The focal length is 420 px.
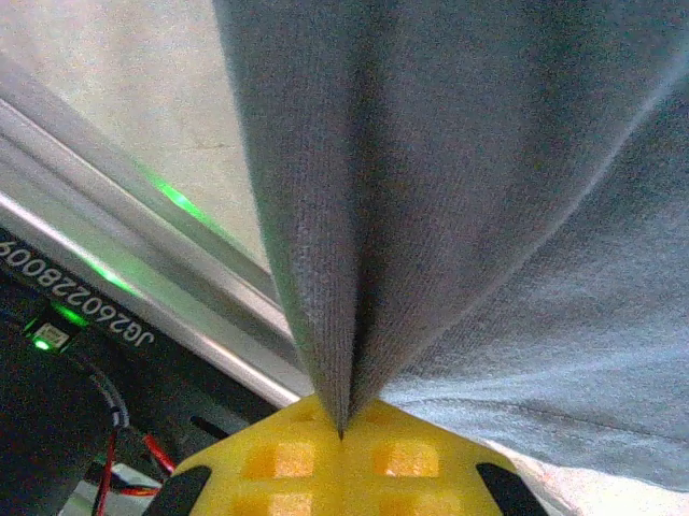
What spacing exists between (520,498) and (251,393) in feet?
0.334

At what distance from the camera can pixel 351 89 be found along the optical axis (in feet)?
0.249

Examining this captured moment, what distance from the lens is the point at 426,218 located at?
0.084 m

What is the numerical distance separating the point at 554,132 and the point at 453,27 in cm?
2.6

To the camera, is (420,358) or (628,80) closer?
(628,80)

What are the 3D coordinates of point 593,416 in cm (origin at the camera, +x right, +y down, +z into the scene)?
(7.3, 4.5, 11.9)

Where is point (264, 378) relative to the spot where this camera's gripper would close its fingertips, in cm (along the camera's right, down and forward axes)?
(-2.4, 0.3, 4.0)

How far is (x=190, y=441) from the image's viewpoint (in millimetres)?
152

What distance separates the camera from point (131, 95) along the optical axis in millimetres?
87

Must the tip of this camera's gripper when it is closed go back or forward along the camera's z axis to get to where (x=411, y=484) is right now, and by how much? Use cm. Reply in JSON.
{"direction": "back", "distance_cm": 3.4}

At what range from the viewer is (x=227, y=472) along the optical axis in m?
0.062

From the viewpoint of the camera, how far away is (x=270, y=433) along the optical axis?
7.3 centimetres

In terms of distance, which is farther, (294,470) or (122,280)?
(122,280)

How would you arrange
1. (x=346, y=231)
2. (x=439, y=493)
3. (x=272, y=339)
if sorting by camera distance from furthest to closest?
(x=272, y=339) → (x=346, y=231) → (x=439, y=493)

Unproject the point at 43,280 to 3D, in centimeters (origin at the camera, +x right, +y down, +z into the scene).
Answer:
(-8.2, 0.6, 11.6)

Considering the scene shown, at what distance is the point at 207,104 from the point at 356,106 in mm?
31

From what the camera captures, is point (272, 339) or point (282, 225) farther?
point (272, 339)

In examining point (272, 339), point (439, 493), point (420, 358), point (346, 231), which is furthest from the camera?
point (272, 339)

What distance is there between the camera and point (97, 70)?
85 millimetres

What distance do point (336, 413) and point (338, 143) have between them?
5.1cm

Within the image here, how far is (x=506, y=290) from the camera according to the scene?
0.316ft

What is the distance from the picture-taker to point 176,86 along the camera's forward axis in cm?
8.4

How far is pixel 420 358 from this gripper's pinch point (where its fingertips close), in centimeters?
2.7

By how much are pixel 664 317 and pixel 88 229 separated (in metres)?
0.145

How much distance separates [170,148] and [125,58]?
0.75 inches

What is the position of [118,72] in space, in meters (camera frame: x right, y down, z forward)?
(-0.044, -0.038, 0.084)

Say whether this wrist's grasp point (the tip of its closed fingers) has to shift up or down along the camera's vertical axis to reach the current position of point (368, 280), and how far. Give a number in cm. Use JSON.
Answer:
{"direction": "up", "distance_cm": 3.1}
